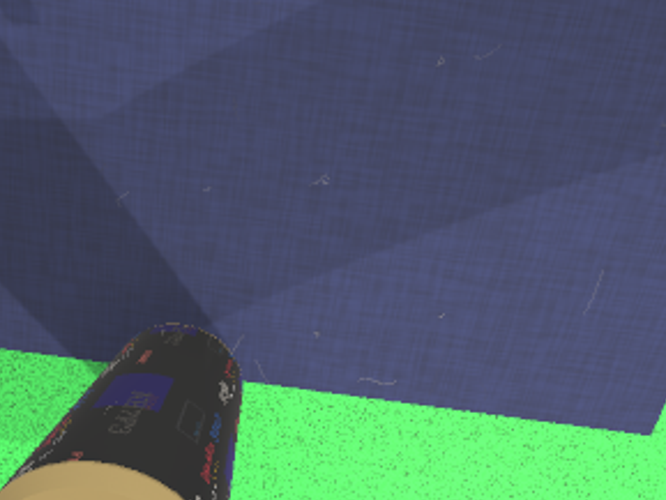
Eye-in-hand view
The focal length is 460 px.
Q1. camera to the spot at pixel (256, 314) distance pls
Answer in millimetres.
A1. about 216mm

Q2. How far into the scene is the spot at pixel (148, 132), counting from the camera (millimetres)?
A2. about 198mm

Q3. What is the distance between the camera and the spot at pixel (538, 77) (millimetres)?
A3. about 219mm

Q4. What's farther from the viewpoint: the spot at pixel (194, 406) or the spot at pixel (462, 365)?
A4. the spot at pixel (462, 365)

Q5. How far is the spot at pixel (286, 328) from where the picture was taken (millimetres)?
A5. about 219mm

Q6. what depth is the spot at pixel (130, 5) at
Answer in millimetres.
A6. about 191mm

